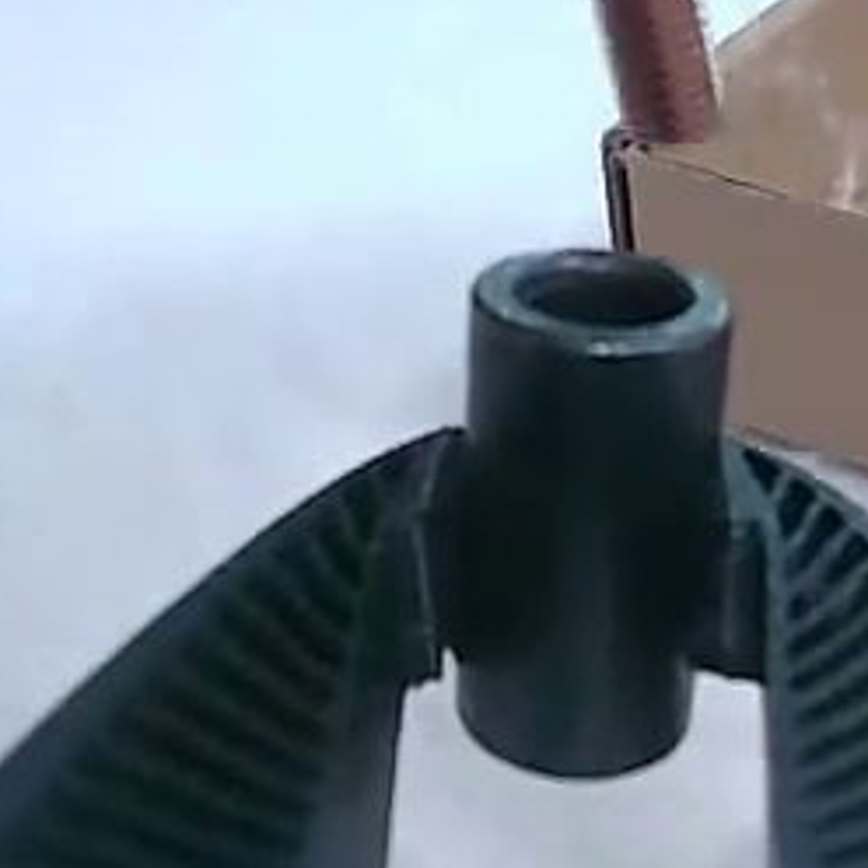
Q1. Can you estimate how wide the sleeve actually is? No need to be exact.
A1. 22 mm or so.

Q2. What would a ruler say the sleeve is, lengthwise? No need to be exact.
A2. 43 mm end to end.

Q3. Compute the depth of the sleeve in camera coordinates. No need to be exact.
A3. Depth: 118 mm.

